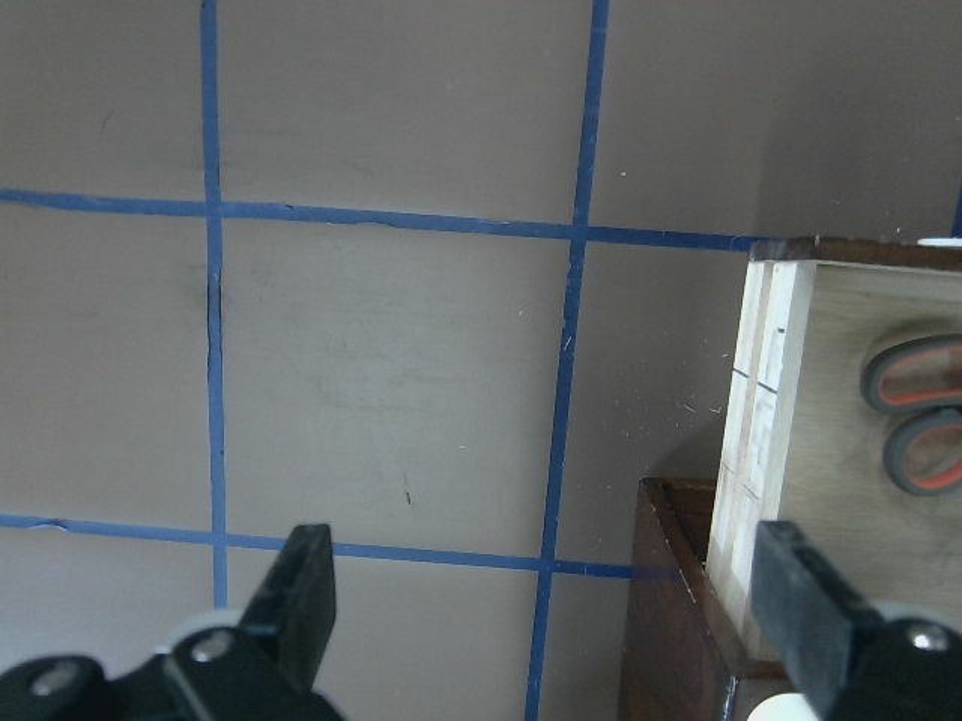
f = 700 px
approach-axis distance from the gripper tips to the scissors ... 19.1 centimetres
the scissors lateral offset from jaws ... 19.1 centimetres right
